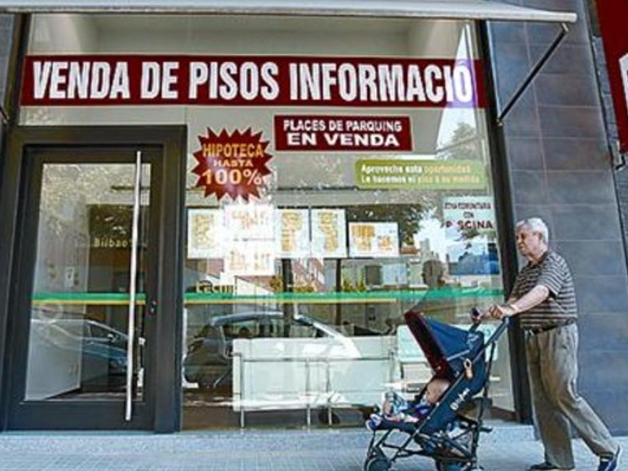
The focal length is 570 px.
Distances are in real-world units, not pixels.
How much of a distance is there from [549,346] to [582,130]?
6.68 feet

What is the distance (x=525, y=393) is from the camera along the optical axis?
4.01 metres

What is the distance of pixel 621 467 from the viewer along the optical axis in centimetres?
322

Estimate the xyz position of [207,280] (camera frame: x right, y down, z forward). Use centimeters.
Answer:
(-83, 35, 449)

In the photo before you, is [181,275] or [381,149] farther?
[381,149]

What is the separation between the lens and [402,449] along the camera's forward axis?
2.93 metres

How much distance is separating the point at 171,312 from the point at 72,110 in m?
1.70

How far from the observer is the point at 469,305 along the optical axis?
455cm

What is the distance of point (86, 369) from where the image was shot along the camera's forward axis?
4.14 m

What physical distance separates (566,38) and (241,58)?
261cm

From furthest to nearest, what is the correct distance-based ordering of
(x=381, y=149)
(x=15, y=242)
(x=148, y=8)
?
(x=381, y=149) > (x=15, y=242) > (x=148, y=8)

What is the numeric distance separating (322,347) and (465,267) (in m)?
1.33

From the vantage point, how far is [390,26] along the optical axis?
202 inches

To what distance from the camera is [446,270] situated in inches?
190

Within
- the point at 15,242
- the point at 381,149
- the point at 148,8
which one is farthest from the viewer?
the point at 381,149

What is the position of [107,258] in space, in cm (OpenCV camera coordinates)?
(-154, 17, 427)

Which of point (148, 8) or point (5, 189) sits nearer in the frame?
point (148, 8)

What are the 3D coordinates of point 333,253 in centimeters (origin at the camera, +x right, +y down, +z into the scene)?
(18, 16, 515)

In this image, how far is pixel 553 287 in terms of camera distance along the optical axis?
9.90 feet

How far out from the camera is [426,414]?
9.50 feet

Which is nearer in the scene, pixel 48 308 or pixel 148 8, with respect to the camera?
pixel 148 8

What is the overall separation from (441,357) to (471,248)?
1.91 meters

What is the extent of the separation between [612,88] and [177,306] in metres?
3.45
